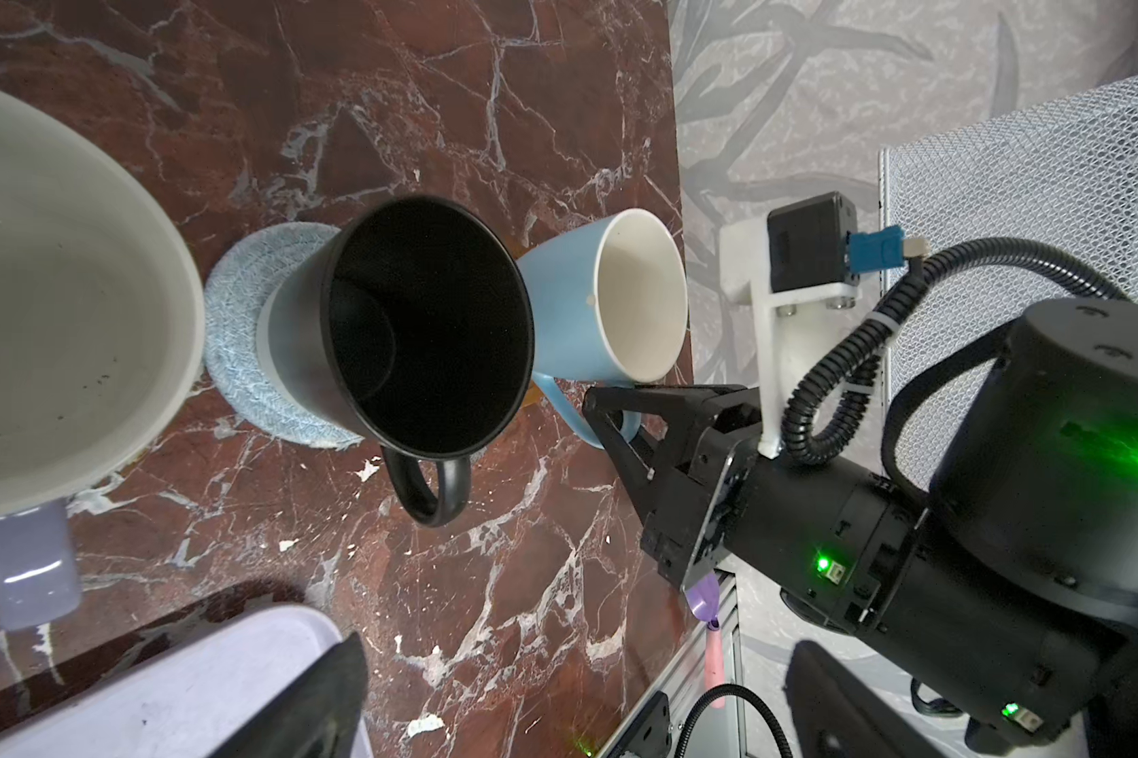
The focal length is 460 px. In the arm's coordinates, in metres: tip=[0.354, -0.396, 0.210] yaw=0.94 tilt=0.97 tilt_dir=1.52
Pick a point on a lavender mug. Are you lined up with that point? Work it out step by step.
Lavender mug: pixel (30, 283)
Going straight down, the gripper lands at: (259, 522)
Gap right in the image ≈ -0.070 m
Gap up in the image ≈ 0.091 m
Image right, in the arm's axes = (cos(yaw), sin(yaw)) = (cos(0.94), sin(0.94)) = (0.590, 0.808)
Image up, in the arm's axes = (-sin(yaw), cos(yaw)) = (-0.808, 0.590)
Move = gap right * image right + gap up * image up = -0.070 * (0.590, 0.808) + 0.091 * (-0.808, 0.590) = (-0.115, -0.003) m
Goal = tip + move = (0.354, -0.396) + (-0.115, -0.003) = (0.239, -0.399) m
Length of the move = sqrt((-0.115)^2 + (-0.003)^2) = 0.115 m
Lined up (within 0.02 m)? 0.115 >= 0.02, so no
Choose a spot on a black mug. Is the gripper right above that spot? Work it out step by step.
Black mug: pixel (419, 333)
Going straight down, the gripper lands at: (259, 522)
Gap right in the image ≈ 0.062 m
Gap up in the image ≈ 0.088 m
Image right, in the arm's axes = (cos(yaw), sin(yaw)) = (cos(0.94), sin(0.94)) = (0.590, 0.808)
Image up, in the arm's axes = (-sin(yaw), cos(yaw)) = (-0.808, 0.590)
Move = gap right * image right + gap up * image up = 0.062 * (0.590, 0.808) + 0.088 * (-0.808, 0.590) = (-0.035, 0.102) m
Goal = tip + move = (0.354, -0.396) + (-0.035, 0.102) = (0.319, -0.294) m
Length of the move = sqrt((-0.035)^2 + 0.102^2) = 0.108 m
Lined up (within 0.02 m)? 0.108 >= 0.02, so no
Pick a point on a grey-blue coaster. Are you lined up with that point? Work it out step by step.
Grey-blue coaster: pixel (236, 333)
Going straight down, the gripper lands at: (259, 522)
Gap right in the image ≈ -0.012 m
Gap up in the image ≈ 0.082 m
Image right, in the arm's axes = (cos(yaw), sin(yaw)) = (cos(0.94), sin(0.94)) = (0.590, 0.808)
Image up, in the arm's axes = (-sin(yaw), cos(yaw)) = (-0.808, 0.590)
Move = gap right * image right + gap up * image up = -0.012 * (0.590, 0.808) + 0.082 * (-0.808, 0.590) = (-0.073, 0.039) m
Goal = tip + move = (0.354, -0.396) + (-0.073, 0.039) = (0.281, -0.357) m
Length of the move = sqrt((-0.073)^2 + 0.039^2) = 0.083 m
Lined up (within 0.02 m)? 0.083 >= 0.02, so no
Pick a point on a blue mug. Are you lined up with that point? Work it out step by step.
Blue mug: pixel (576, 310)
Going straight down, the gripper lands at: (259, 522)
Gap right in the image ≈ 0.100 m
Gap up in the image ≈ 0.094 m
Image right, in the arm's axes = (cos(yaw), sin(yaw)) = (cos(0.94), sin(0.94)) = (0.590, 0.808)
Image up, in the arm's axes = (-sin(yaw), cos(yaw)) = (-0.808, 0.590)
Move = gap right * image right + gap up * image up = 0.100 * (0.590, 0.808) + 0.094 * (-0.808, 0.590) = (-0.017, 0.136) m
Goal = tip + move = (0.354, -0.396) + (-0.017, 0.136) = (0.337, -0.260) m
Length of the move = sqrt((-0.017)^2 + 0.136^2) = 0.137 m
Lined up (within 0.02 m)? 0.137 >= 0.02, so no
